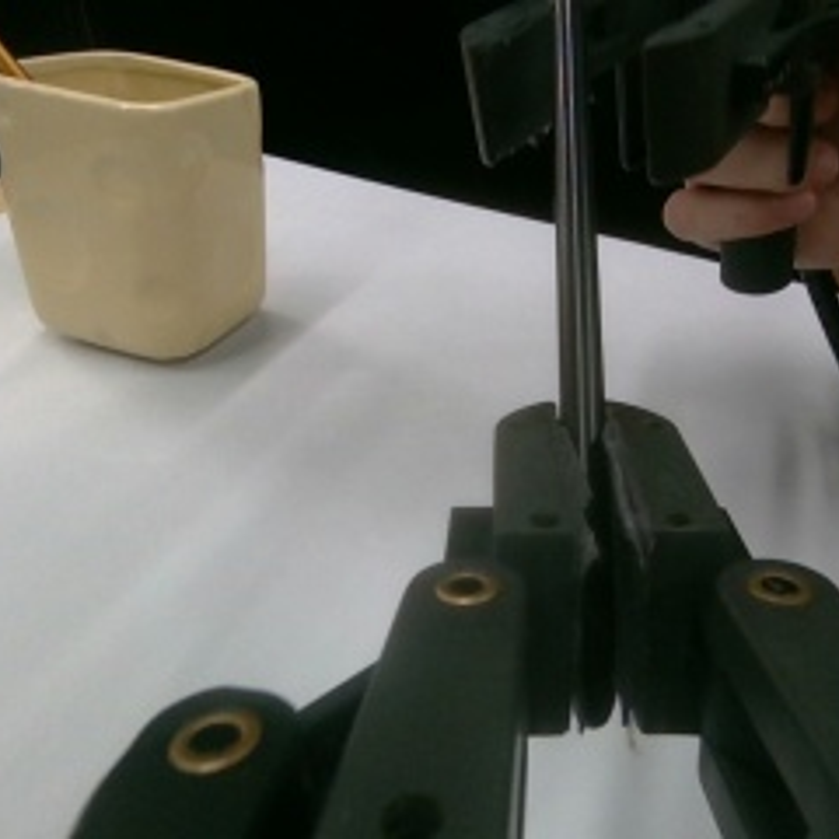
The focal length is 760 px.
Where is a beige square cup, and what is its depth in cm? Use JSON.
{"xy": [127, 131], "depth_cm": 27.1}
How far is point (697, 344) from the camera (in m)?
0.422
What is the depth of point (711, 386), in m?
0.385
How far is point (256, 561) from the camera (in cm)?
24.4
